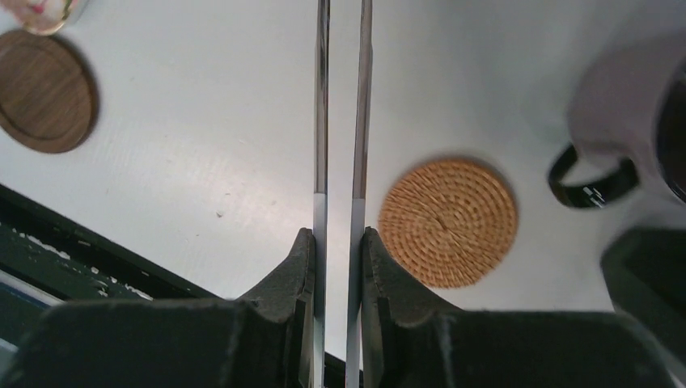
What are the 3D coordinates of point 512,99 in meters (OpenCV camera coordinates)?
(0.110, -0.062, 0.229)

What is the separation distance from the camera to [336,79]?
0.238 meters

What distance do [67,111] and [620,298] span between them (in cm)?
40.8

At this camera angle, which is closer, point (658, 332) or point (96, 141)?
point (658, 332)

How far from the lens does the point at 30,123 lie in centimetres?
26.5

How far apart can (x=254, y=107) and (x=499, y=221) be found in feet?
0.631

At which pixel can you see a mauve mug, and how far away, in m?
(622,106), 0.169 m

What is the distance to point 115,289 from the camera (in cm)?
30.3

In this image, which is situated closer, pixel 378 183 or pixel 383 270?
pixel 383 270

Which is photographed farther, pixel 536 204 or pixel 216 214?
pixel 216 214

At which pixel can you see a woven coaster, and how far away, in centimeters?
[447, 223], 25.1 centimeters

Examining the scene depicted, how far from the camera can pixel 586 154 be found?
209 millimetres

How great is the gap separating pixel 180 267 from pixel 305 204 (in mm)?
124

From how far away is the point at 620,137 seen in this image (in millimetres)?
170

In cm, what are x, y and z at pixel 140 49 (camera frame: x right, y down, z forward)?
(-14.7, -10.3, 24.7)

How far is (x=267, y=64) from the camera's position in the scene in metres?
0.240

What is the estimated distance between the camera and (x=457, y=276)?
0.262 meters

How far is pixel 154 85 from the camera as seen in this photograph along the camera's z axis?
0.253 meters

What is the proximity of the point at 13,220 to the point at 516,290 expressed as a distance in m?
0.422
